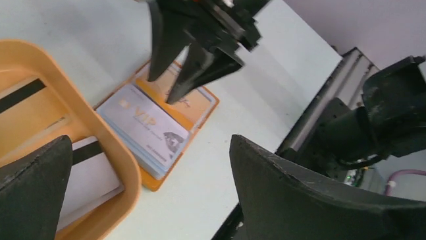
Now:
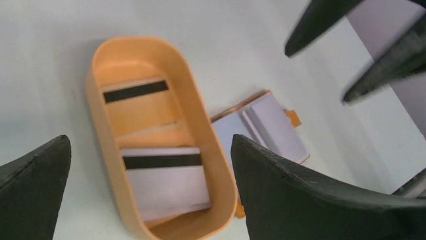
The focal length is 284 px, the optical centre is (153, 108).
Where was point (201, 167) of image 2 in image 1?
[101, 155]
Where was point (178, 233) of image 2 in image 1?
[88, 233]
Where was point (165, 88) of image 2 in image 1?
[42, 86]
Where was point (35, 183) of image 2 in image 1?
on the gripper
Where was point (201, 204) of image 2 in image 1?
[112, 191]
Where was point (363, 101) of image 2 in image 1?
[262, 28]
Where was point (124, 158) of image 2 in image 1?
hidden
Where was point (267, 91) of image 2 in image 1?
hidden
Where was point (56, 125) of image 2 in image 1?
out of view
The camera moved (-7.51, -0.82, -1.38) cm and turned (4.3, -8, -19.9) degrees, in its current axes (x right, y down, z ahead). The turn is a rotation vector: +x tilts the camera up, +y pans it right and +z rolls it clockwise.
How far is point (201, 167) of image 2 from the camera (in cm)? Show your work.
In image 1: (101, 155)
Lens distortion: small
With the camera's turn undone = (101, 155) rotated by (-4.3, 8, 19.9) degrees = (124, 162)
Shift in x = 124 − 201 = -77 px
Pixels from centre = 124 − 153 = -29 px
Depth = (focal length × move right − pixels from centre × move ahead) / shift = (284 × (-7.51) − (-29) × (-1.38)) / (-77) = (-2132.84 − 40.02) / (-77) = -2172.86 / (-77) = 28.2 cm
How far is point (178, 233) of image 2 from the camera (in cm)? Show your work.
In image 1: (88, 233)
Lens distortion: small
With the camera's turn undone = (88, 233) rotated by (-4.3, 8, 19.9) degrees = (85, 231)
Shift in x = 85 − 178 = -93 px
Pixels from centre = 85 − 153 = -68 px
Depth = (focal length × move right − pixels from centre × move ahead) / shift = (284 × (-7.51) − (-68) × (-1.38)) / (-93) = (-2132.84 − 93.84) / (-93) = -2226.68 / (-93) = 23.9 cm
